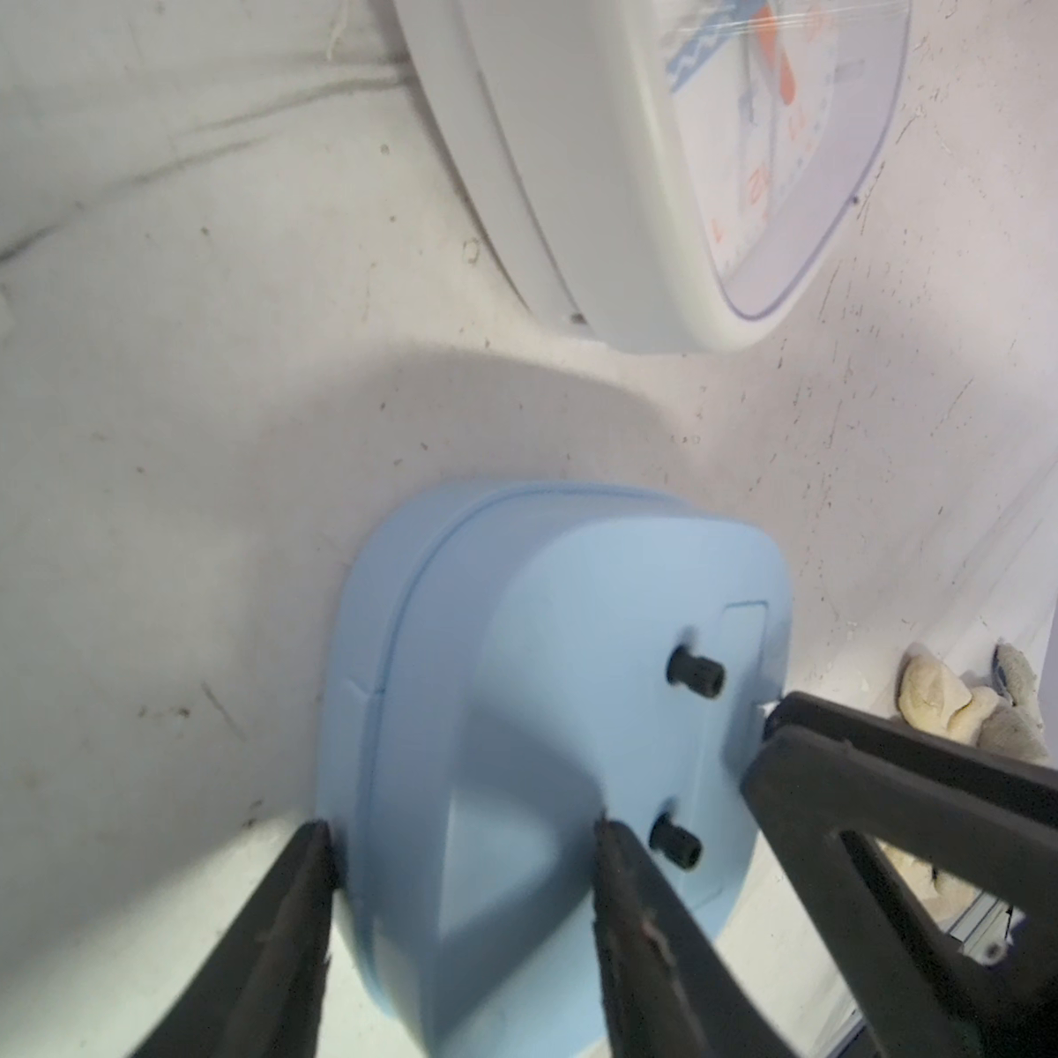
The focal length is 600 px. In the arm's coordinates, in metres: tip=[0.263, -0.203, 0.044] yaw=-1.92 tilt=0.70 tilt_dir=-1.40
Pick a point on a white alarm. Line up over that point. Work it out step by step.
White alarm: pixel (667, 137)
Going straight down, the gripper lands at: (469, 857)
Offset right in the picture ~ 0.018 m
Offset up in the picture ~ 0.098 m
Picture right, in the arm's axes = (cos(yaw), sin(yaw)) = (cos(-1.92), sin(-1.92)) = (-0.342, -0.940)
Picture up, in the arm's axes = (-sin(yaw), cos(yaw)) = (0.940, -0.342)
Move = offset right * picture right + offset up * picture up = 0.018 * (-0.342, -0.940) + 0.098 * (0.940, -0.342) = (0.086, -0.050) m
Goal = tip + move = (0.263, -0.203) + (0.086, -0.050) = (0.349, -0.253) m
Distance to move = sqrt(0.086**2 + (-0.050)**2) = 0.099 m
Lined up already (within 0.02 m)? 0.099 >= 0.02, so no
